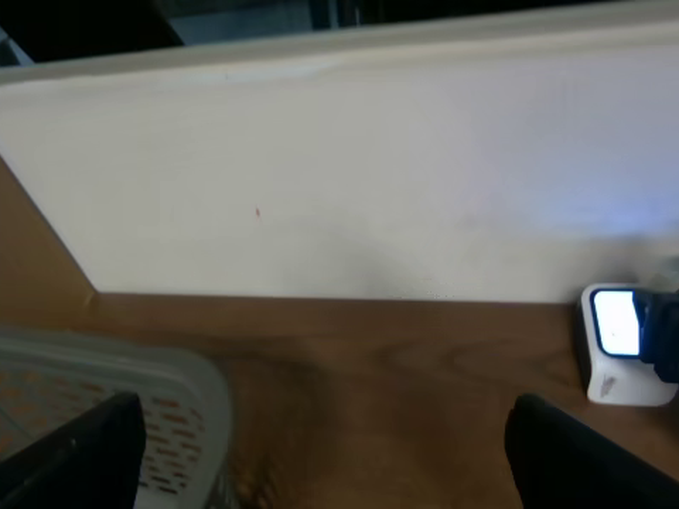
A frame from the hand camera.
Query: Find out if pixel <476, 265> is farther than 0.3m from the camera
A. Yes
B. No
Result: A. Yes
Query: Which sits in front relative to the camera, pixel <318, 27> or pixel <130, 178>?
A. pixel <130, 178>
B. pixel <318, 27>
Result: B. pixel <318, 27>
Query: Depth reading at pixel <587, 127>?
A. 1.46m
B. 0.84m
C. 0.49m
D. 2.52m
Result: C. 0.49m
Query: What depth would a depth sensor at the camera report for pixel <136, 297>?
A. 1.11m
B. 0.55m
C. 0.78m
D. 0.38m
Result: C. 0.78m
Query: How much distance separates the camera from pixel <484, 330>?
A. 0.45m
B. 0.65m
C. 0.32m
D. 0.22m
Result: B. 0.65m
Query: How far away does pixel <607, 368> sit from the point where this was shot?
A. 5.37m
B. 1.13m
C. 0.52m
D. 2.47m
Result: C. 0.52m
